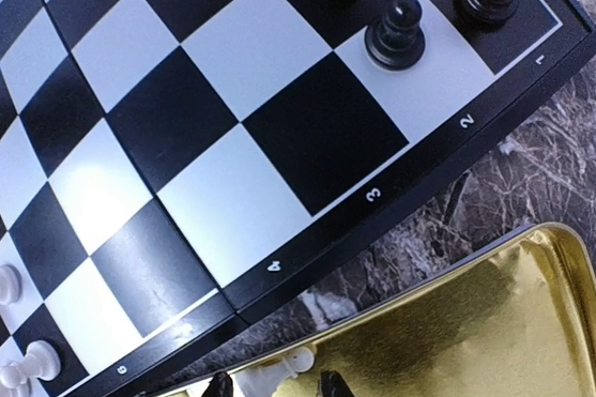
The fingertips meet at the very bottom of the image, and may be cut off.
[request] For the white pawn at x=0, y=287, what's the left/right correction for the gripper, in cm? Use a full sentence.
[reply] The left/right gap between the gripper fingers and the white pawn at x=0, y=287 measures 10.3 cm left.
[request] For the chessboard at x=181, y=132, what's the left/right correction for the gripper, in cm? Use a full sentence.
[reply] The left/right gap between the gripper fingers and the chessboard at x=181, y=132 measures 2.7 cm left.
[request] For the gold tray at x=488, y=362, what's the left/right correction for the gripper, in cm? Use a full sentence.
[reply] The left/right gap between the gripper fingers and the gold tray at x=488, y=362 measures 6.8 cm right.
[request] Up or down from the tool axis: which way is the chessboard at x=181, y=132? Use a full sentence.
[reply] For pointing at the chessboard at x=181, y=132, the required vertical shift in the gripper's frame is up.
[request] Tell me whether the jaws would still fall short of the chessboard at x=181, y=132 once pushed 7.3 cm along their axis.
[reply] Nope.
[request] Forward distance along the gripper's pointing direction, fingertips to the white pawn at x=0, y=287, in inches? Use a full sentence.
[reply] The forward offset of the white pawn at x=0, y=287 from the gripper's fingertips along the approach axis is 0.9 in.
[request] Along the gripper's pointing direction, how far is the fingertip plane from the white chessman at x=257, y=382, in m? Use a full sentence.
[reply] Moving straight along its axis, the tool tip reaches the level of the white chessman at x=257, y=382 after 0.006 m.
